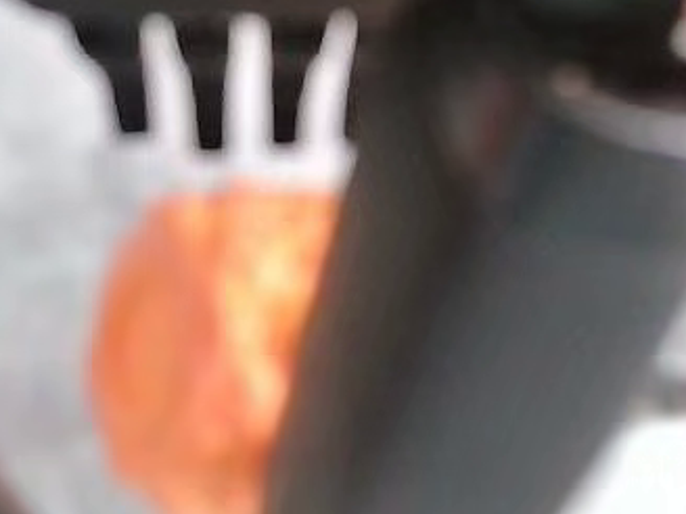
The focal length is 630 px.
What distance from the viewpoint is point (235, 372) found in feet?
0.39

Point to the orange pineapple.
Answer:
(208, 352)

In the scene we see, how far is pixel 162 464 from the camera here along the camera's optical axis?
130 mm

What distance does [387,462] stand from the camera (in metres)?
0.07

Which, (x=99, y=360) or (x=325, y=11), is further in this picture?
(x=99, y=360)

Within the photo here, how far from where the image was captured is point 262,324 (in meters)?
0.12

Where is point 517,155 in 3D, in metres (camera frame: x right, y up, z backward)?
(0.013, 0.008, -0.049)

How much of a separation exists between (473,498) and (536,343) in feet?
0.07

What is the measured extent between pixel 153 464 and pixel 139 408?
12 mm

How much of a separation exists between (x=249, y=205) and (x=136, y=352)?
0.139ft

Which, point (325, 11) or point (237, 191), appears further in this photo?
point (237, 191)

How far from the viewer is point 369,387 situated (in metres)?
0.06

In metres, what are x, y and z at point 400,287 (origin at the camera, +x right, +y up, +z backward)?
(0.005, -0.003, -0.057)

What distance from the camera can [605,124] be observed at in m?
0.05

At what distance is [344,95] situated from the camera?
122mm

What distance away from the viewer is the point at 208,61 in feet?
0.46
